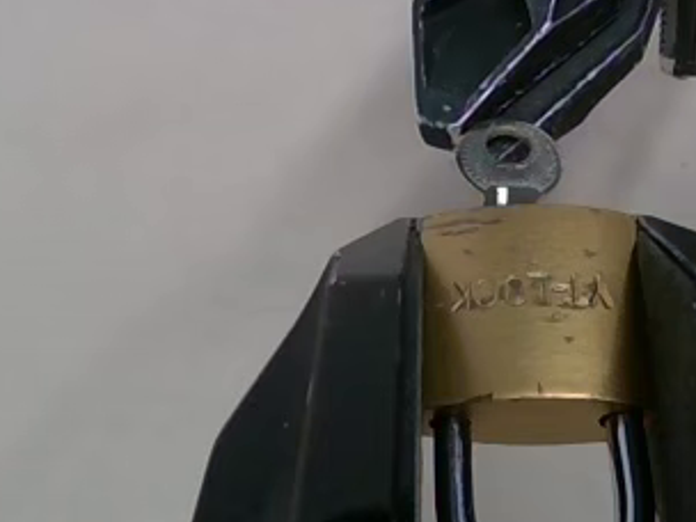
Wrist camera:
Judging by depth only, is the surface at (60,42) nearer to the viewer than the surface at (511,241)? Yes or no? -> No.
Estimate the distance that separates the surface at (10,415) and the surface at (60,42). I need it in metres. Round it. Leave out the unit. -> 0.12
Tell me which of the surface at (491,42) and the surface at (321,456) is more distant from the lens. -> surface at (491,42)
